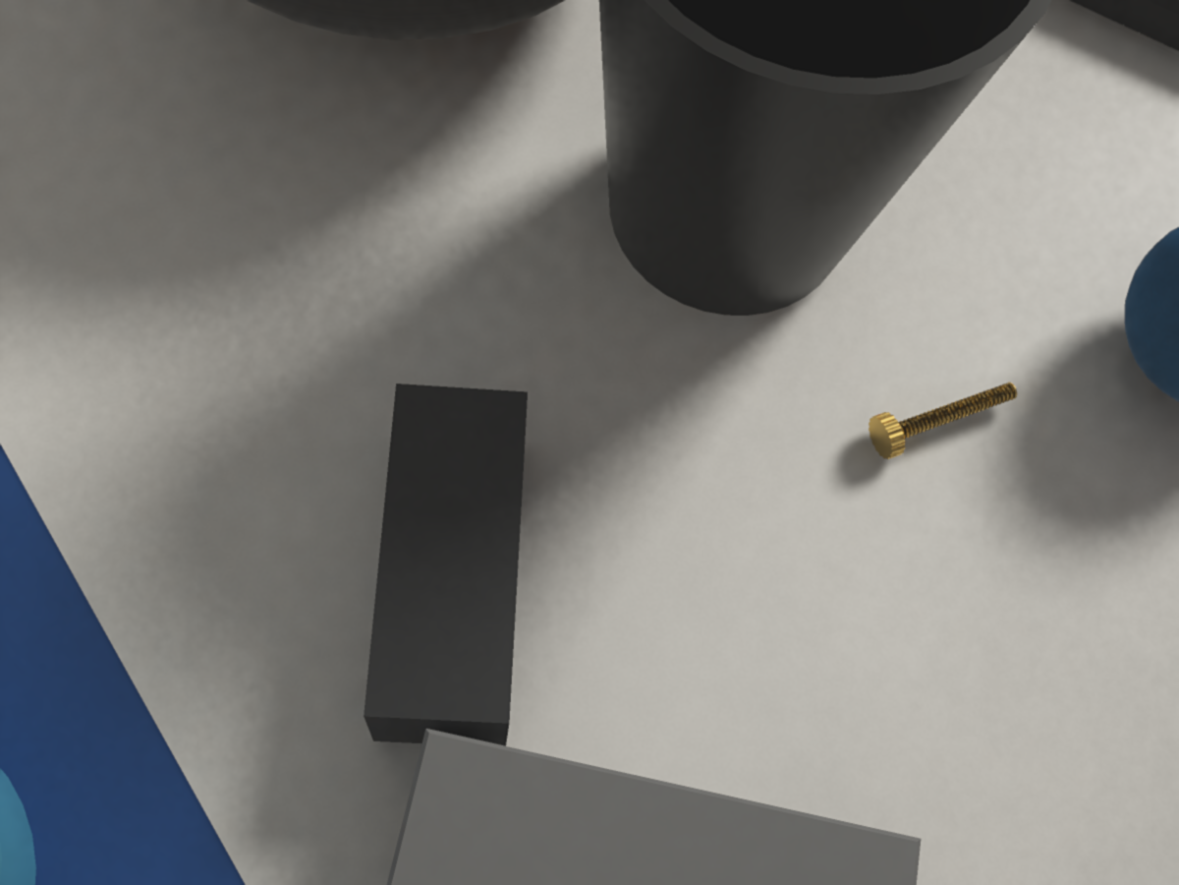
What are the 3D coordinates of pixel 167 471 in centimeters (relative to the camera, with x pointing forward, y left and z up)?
(27.0, 8.6, -0.6)

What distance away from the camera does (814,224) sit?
25.0 cm

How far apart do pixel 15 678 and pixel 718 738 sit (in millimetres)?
135

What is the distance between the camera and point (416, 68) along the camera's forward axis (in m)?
0.312

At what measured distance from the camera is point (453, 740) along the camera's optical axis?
0.743ft

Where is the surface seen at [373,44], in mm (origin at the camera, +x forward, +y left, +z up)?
(314, 51, 94)

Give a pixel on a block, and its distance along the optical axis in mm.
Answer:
[448, 565], 241 mm

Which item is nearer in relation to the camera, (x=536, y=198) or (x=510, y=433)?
(x=510, y=433)

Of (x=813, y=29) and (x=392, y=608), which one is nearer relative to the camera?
(x=392, y=608)

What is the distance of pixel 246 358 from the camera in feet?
0.922

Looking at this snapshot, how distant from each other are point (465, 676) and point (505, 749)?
0.015 m

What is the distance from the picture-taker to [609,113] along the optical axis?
10.08 inches

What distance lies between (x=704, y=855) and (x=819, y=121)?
0.122 meters

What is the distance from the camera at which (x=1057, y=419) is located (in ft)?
0.956

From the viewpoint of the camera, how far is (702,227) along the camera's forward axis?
256 millimetres

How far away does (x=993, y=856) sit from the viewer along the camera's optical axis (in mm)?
255

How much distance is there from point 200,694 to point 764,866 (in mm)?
110

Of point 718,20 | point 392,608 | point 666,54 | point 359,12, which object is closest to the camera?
point 666,54
